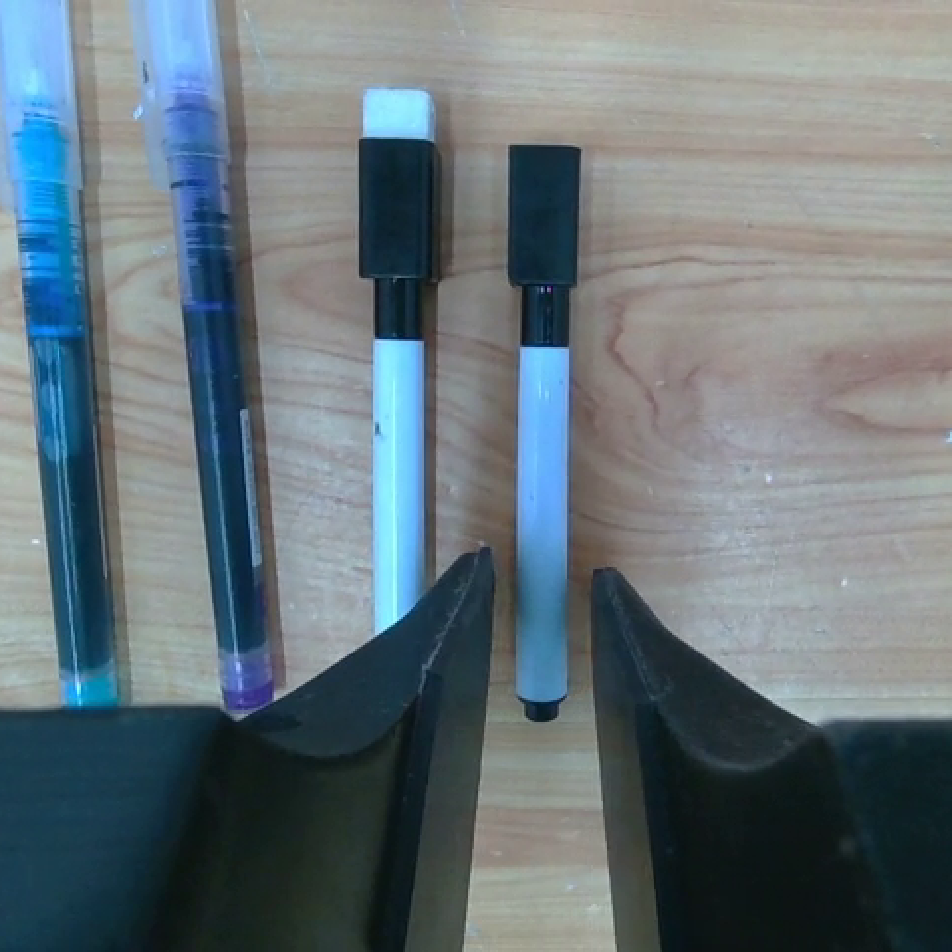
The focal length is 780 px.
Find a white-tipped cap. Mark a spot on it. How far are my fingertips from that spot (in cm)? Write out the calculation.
Where the fingertips would meet: at (537, 579), depth ≈ 14.9 cm
White-tipped cap: at (395, 114), depth ≈ 12.9 cm
Forward = object depth − fingertip depth = 12.9 − 14.9 = -2.0 cm
Right of the fingertips ≈ -2.4 cm
Down from the fingertips ≈ -8.0 cm
Distance = √(forward² + right² + down²) = √((-2.0)² + (-2.4)² + (-8.0)²) = 8.6 cm
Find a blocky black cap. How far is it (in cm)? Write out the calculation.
Position in the image: (544, 173)
Edge pixels: (544, 145), (544, 284)
Span in the image = 284 − 145 = 139 px
Physical span ≈ 2.3 cm
Depth = focal length × physical span / span in the image = 780 × 2.3 / 139 = 12.9 cm
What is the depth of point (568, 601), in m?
0.153
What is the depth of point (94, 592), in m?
0.147
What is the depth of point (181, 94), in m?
0.132
